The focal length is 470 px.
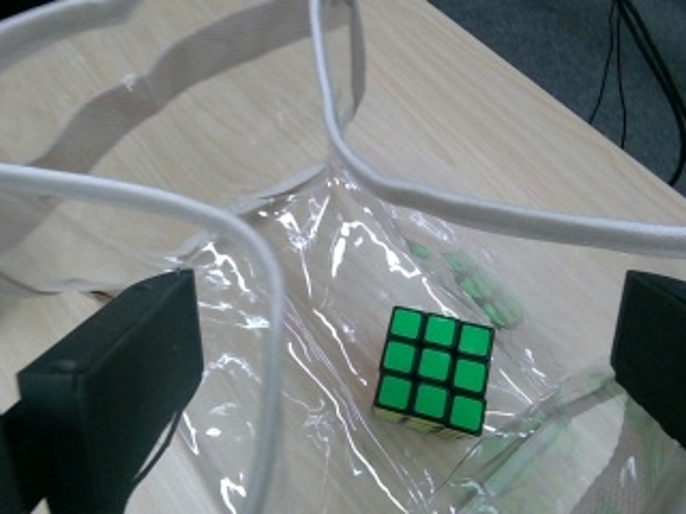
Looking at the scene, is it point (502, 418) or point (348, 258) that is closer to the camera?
point (502, 418)

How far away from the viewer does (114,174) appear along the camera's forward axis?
0.365 metres

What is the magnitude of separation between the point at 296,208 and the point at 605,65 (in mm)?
1346

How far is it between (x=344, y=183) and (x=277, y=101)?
9.8cm

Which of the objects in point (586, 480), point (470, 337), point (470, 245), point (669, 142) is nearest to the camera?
point (470, 337)

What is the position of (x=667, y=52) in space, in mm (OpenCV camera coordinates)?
(961, -607, 1326)

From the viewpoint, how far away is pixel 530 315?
0.312 meters

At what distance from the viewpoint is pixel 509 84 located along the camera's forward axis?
1.304 ft

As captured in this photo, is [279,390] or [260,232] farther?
[260,232]

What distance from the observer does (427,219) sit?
1.125ft

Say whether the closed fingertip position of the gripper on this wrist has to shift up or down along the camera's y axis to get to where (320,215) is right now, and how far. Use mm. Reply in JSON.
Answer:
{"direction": "up", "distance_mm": 37}

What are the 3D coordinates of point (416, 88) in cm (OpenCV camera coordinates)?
(6.4, -14.4, 39.6)

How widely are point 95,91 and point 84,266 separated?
16.3 centimetres

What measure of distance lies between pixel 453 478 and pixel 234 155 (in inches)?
10.89

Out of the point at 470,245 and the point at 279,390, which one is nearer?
the point at 279,390

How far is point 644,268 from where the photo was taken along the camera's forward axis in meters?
0.325

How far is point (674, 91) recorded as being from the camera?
49.29 inches

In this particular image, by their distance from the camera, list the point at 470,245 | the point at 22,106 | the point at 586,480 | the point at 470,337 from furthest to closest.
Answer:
the point at 22,106
the point at 470,245
the point at 586,480
the point at 470,337

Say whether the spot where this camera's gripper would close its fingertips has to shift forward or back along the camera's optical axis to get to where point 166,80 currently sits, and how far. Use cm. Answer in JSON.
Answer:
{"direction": "forward", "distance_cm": 7.8}

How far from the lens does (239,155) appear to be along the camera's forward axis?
369 millimetres

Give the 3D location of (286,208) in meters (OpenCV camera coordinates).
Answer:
(-0.042, -0.036, 0.348)

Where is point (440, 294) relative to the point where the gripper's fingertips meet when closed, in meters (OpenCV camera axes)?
(0.054, 0.019, 0.207)

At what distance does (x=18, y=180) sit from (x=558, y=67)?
1.469 m

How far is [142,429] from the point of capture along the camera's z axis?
73mm

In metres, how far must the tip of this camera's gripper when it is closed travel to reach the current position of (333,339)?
0.203

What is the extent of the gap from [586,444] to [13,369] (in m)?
0.364

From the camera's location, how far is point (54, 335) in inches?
12.46
